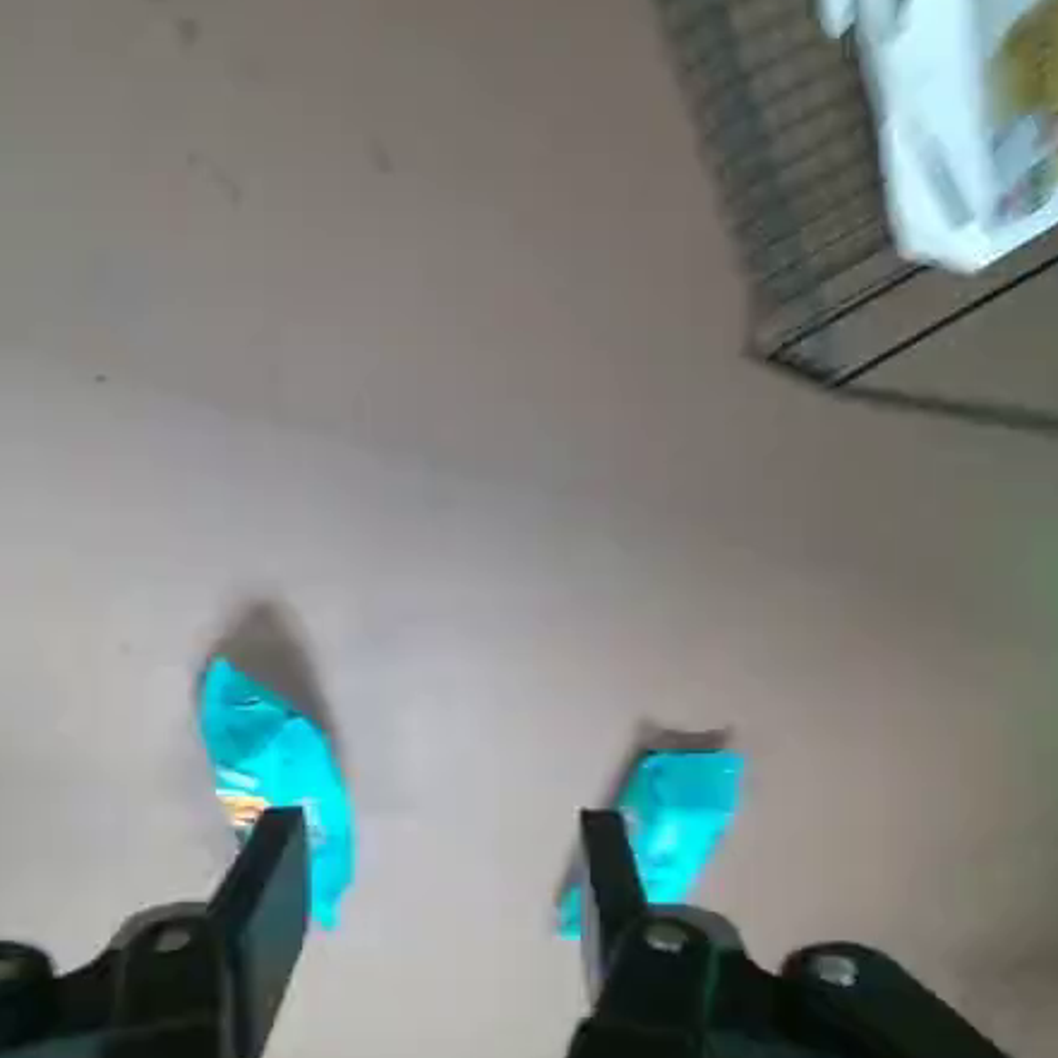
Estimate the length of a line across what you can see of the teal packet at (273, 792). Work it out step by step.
Physical span ≈ 4.8 cm
Opposite edges: (226, 812), (337, 767)
Apparent span = √((337 - 226)² + (812 - 767)²) = 120 px
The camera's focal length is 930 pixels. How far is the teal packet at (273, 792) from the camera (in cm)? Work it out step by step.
Distance = focal length · physical span / apparent span = 930 · 4.8 / 120 = 37.2 cm
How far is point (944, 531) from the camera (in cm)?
47.1
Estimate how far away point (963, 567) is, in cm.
48.4
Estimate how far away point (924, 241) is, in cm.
36.6
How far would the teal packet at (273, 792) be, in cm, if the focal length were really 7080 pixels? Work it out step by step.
Distance = focal length · physical span / apparent span = 7080 · 4.8 / 120 = 283.2 cm
